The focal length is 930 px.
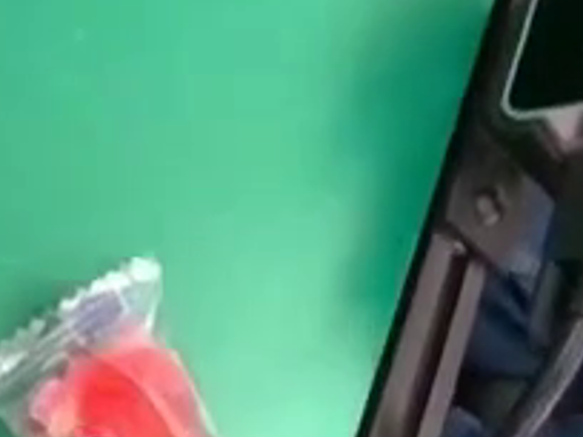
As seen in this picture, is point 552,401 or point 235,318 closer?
point 235,318

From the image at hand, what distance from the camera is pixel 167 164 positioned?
0.505 ft

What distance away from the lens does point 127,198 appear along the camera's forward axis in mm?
147

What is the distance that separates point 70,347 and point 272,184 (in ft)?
0.17

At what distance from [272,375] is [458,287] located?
0.06 m

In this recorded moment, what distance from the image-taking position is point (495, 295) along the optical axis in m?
0.21

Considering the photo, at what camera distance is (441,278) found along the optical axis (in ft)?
0.67

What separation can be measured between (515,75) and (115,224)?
3.95 inches

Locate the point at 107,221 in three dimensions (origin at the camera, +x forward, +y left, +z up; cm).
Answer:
(14.4, 2.9, 0.0)

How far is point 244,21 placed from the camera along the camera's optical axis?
171mm

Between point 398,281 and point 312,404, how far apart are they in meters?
0.04

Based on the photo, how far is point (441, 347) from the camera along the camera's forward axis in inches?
7.93

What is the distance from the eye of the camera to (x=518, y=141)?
0.21m

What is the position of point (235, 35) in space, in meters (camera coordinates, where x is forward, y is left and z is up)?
(0.169, 0.011, 0.032)

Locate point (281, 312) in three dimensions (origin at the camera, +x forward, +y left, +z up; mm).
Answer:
(168, 2, -17)

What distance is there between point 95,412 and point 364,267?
0.07 metres

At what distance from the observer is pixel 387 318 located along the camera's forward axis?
189mm

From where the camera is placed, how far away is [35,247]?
0.13 m
